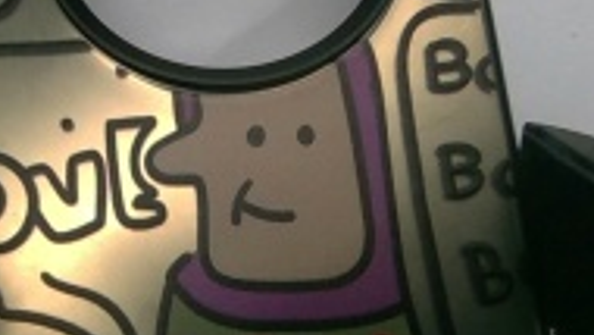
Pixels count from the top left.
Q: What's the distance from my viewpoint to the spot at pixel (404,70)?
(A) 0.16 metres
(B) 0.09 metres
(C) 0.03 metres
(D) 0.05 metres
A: (B) 0.09 metres
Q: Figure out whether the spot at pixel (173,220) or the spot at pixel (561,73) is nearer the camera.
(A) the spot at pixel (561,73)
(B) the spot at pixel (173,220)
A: (B) the spot at pixel (173,220)
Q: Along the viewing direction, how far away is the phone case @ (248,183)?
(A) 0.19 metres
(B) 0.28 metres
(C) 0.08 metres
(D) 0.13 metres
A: (C) 0.08 metres
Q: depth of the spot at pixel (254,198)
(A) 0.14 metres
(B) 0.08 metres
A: (B) 0.08 metres
